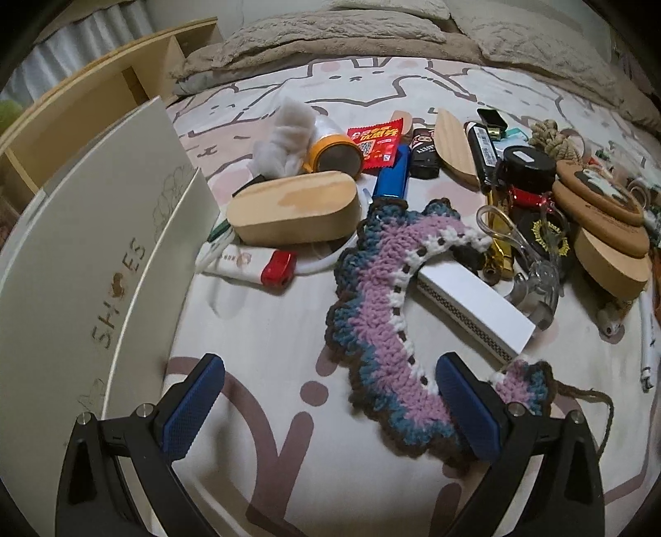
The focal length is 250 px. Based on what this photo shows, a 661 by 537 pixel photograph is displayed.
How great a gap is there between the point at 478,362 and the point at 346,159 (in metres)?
0.165

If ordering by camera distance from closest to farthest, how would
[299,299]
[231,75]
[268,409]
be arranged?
[268,409] → [299,299] → [231,75]

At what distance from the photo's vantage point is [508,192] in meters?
0.143

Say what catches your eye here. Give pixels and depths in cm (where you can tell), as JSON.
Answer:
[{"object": "white shoe box", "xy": [95, 264]}, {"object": "red-capped lighter", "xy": [252, 264], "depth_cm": 15.3}, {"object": "wooden oval block", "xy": [293, 210], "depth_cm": 14.2}]

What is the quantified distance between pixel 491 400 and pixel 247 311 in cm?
13.5

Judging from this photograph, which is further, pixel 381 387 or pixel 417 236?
pixel 417 236

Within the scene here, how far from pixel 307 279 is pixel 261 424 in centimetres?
8.7

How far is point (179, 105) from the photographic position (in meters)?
0.510

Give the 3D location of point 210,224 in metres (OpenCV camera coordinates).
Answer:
(-0.099, -0.049, 0.194)

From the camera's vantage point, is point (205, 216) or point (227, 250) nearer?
point (227, 250)

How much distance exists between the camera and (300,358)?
0.126 m

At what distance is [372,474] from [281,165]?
0.205m

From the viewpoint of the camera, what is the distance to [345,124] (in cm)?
26.3

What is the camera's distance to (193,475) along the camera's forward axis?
9.4 centimetres

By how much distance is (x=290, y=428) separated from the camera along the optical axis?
106 mm

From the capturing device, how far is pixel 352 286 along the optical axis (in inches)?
4.59

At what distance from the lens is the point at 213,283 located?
164 mm

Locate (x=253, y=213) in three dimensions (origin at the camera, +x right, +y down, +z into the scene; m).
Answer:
(-0.046, -0.043, 0.149)
